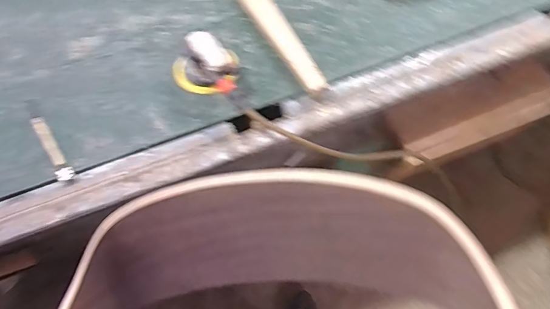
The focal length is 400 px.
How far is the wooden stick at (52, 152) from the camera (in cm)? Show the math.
Edges: (34, 117), (68, 180)
True span ≈ 13.3 cm
Apparent span = √((68 - 34)² + (180 - 117)²) = 72 px
Distance from the camera = focal length · true span / apparent span = 400 · 13.3 / 72 = 73.9 cm
